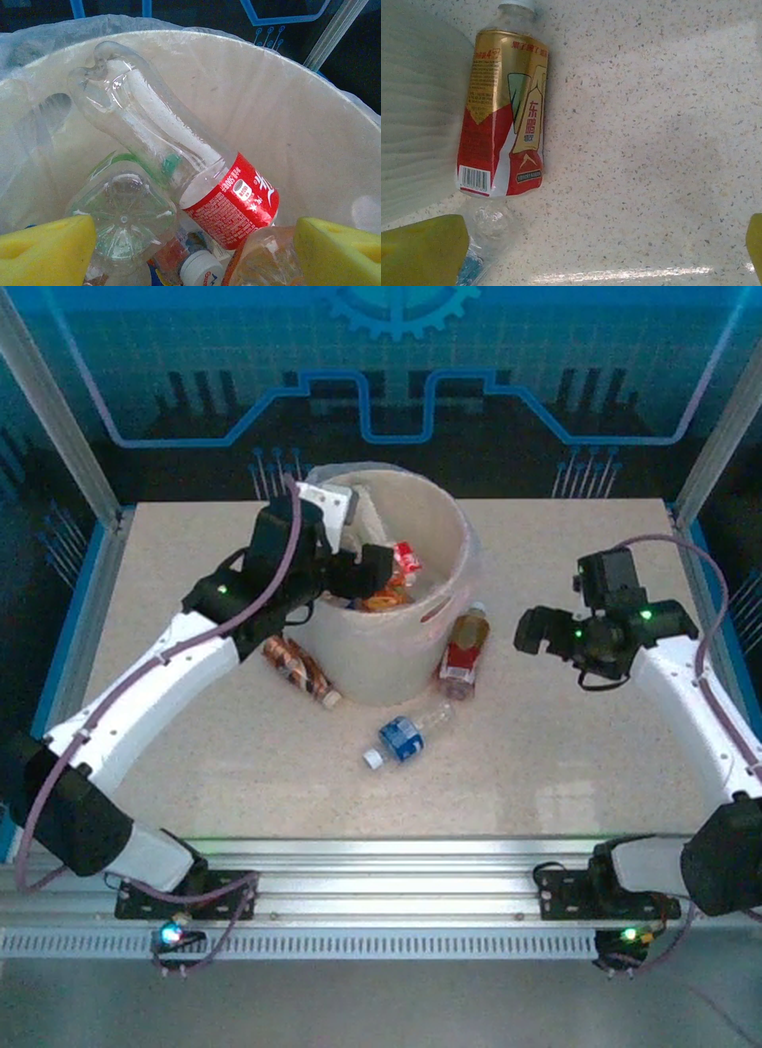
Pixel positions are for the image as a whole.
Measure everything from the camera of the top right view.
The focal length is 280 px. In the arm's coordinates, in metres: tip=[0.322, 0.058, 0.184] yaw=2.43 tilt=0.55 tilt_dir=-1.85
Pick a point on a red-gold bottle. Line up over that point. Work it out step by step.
Red-gold bottle: at (504, 116)
Spot straight below the gripper: (652, 167)
Gap right in the picture ≈ -0.110 m
Gap up in the picture ≈ 0.045 m
Picture right, in the arm's axes = (cos(yaw), sin(yaw)) = (cos(2.43), sin(2.43)) = (-0.757, 0.653)
Picture up, in the arm's axes = (-sin(yaw), cos(yaw)) = (-0.653, -0.757)
Move = gap right × picture right + gap up × picture up = -0.110 × (-0.757, 0.653) + 0.045 × (-0.653, -0.757) = (0.054, -0.106) m
Target = tip + move = (0.322, 0.058) + (0.054, -0.106) = (0.376, -0.048) m
Length of the move = √(0.054² + (-0.106)²) = 0.119 m
Lined up before the move (within 0.02 m)? 0.119 ≥ 0.02, so no
